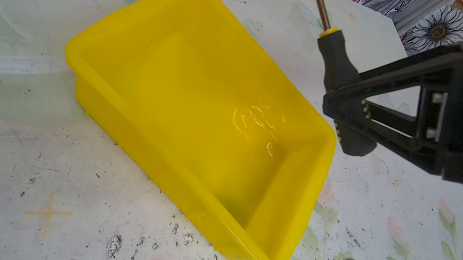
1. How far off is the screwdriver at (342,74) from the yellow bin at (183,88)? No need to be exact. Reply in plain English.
Around 184mm, point to point.
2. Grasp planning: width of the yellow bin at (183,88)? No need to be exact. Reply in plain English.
I'd say 249mm.
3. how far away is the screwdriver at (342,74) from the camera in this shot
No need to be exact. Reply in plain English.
Approximately 198mm.
